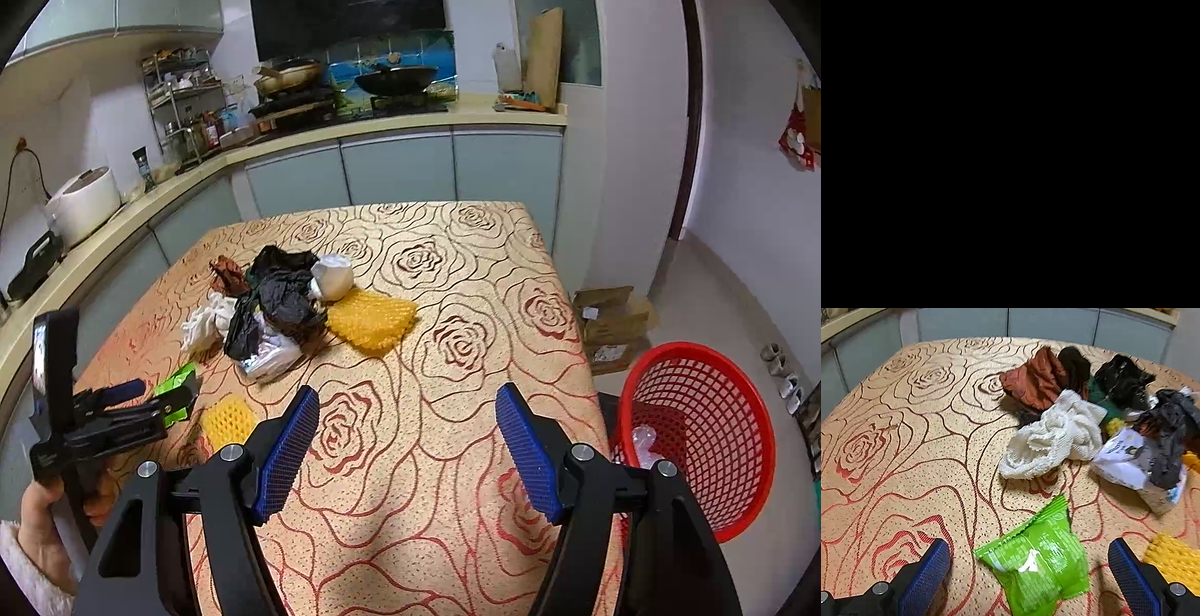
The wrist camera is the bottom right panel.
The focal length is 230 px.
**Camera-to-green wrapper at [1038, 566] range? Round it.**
10 cm

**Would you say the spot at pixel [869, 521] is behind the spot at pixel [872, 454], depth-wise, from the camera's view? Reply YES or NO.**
NO

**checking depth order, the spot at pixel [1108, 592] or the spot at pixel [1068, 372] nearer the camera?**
the spot at pixel [1108, 592]

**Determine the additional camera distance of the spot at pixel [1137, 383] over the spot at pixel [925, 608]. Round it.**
9 cm

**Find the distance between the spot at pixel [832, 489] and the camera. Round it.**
16 cm

